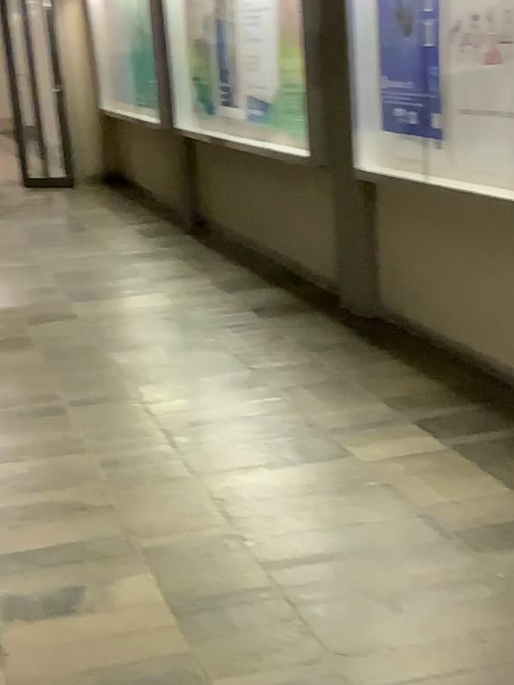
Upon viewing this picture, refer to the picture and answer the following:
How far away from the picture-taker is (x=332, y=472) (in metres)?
4.48

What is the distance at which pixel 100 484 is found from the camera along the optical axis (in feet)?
14.8

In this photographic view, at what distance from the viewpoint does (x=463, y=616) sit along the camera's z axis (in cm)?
328

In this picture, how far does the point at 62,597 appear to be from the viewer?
11.7 ft

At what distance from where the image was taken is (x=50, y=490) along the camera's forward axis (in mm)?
4484

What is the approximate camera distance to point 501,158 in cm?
494

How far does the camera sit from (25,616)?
347cm
